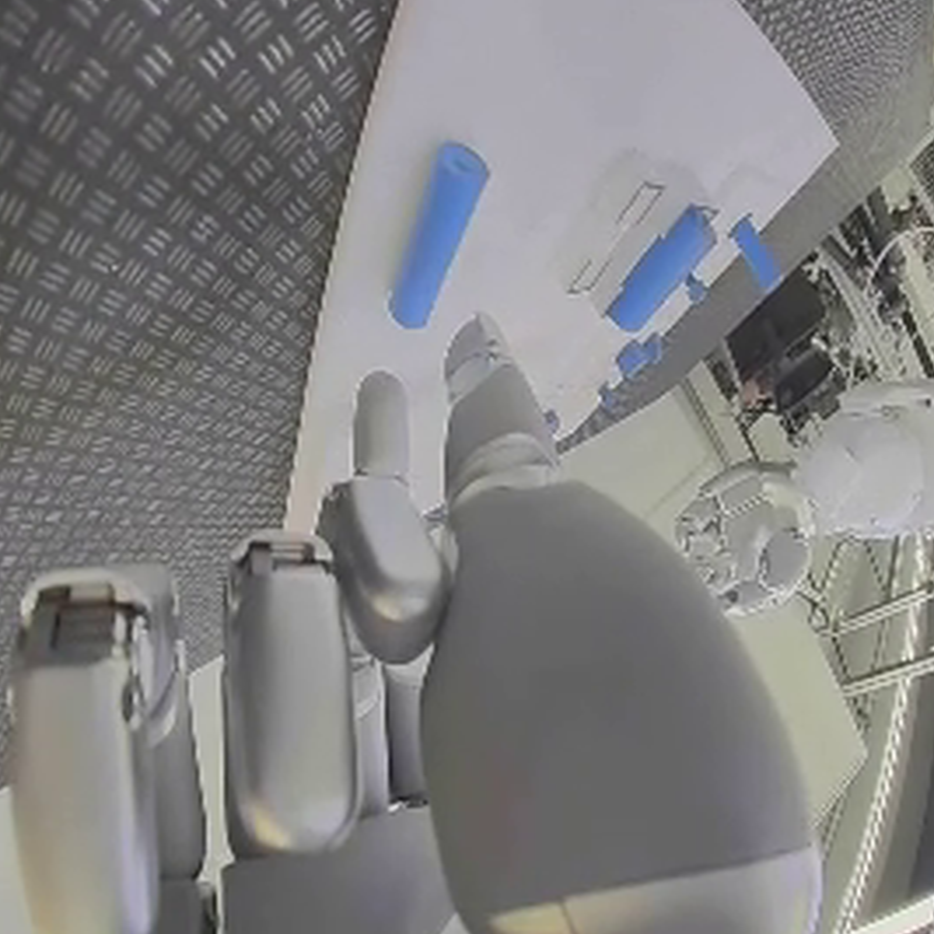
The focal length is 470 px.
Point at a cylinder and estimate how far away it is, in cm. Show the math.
Pixel: (442, 232)
Opposite edges: (407, 328), (467, 149)
Apparent size = √((467 − 407)² + (328 − 149)²) = 189 px
Actual size ≈ 4.9 cm
Depth = focal length × actual size ÷ apparent size = 470 × 4.9 ÷ 189 = 12.2 cm
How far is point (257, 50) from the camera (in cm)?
7.0
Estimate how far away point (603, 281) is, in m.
0.206
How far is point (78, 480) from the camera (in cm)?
12.9
